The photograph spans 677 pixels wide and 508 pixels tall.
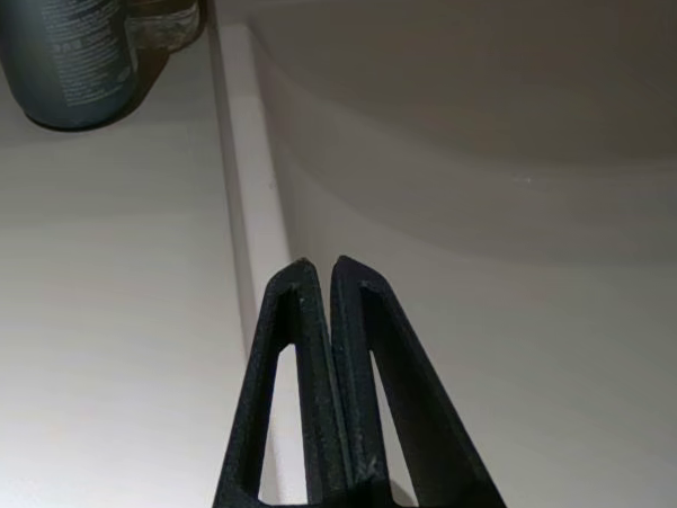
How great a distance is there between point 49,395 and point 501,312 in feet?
0.809

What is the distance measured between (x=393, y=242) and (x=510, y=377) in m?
0.098

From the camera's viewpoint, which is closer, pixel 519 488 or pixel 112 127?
pixel 519 488

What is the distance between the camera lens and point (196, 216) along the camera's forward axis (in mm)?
386

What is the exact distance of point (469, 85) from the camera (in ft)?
1.550

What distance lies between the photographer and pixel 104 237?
0.372 meters

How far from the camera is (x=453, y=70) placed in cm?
46.6

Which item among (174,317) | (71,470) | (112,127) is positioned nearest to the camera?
(71,470)

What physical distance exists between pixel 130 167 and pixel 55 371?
0.462ft

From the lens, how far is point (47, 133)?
0.430 metres

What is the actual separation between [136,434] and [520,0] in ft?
1.085

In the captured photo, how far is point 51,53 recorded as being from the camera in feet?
1.274

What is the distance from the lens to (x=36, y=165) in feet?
1.344

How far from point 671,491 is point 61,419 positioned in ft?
0.926

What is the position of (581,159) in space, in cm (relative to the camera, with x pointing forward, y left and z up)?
(50.8, -15.7, 6.0)

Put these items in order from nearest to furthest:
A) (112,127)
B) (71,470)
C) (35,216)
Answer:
(71,470)
(35,216)
(112,127)

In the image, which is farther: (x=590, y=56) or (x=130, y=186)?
(x=590, y=56)

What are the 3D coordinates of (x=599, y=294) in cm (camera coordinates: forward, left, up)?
(44.2, -14.9, -2.5)

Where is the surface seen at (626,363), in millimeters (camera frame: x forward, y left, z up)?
(407, -152, -60)

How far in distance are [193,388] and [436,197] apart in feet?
0.716

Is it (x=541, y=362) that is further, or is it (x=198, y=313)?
(x=541, y=362)

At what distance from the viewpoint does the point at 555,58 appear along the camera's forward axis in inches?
18.68

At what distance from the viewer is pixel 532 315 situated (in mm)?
423
